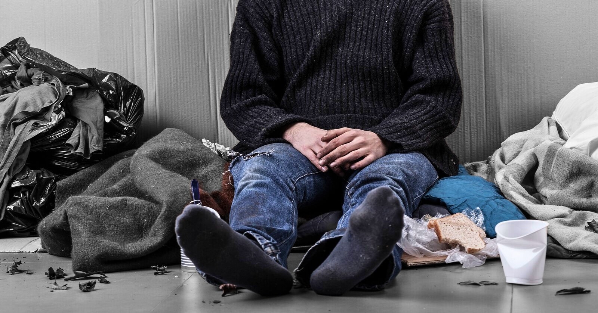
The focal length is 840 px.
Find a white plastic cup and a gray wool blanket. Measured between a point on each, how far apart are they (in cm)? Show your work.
White plastic cup: at (184, 258), depth ~ 204.9 cm
Gray wool blanket: at (133, 204), depth ~ 215.1 cm
Difference in the image plane ~ 19.3 cm
Depth difference = 215.1 - 204.9 = 10.2 cm
Straight-line distance = sqrt(difference in the image plane**2 + depth difference**2) = sqrt(19.3**2 + 10.2**2) = 21.8 cm
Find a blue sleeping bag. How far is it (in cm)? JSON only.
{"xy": [474, 198], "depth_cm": 221.4}
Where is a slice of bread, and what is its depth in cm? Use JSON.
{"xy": [459, 232], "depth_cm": 205.5}
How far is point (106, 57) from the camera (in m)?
2.896
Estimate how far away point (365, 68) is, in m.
2.348
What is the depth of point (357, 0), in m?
2.410
